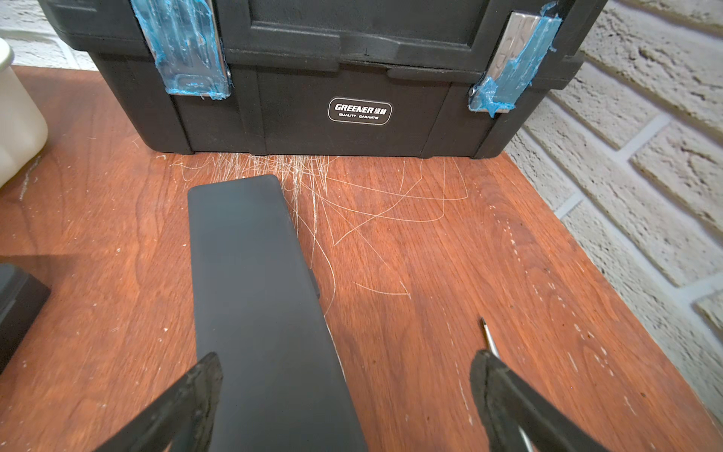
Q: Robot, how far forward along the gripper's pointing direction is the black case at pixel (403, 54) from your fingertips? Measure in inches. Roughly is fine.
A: 6 inches.
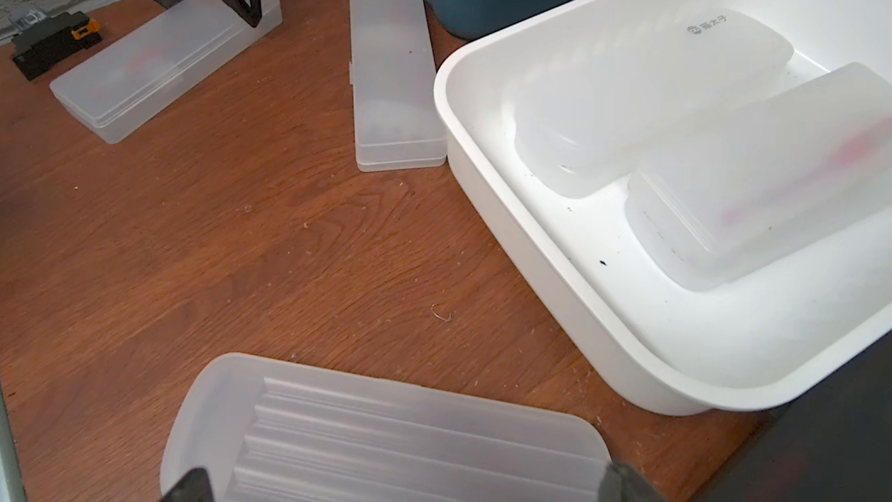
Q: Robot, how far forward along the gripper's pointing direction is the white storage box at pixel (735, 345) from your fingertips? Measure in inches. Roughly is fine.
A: 6 inches.
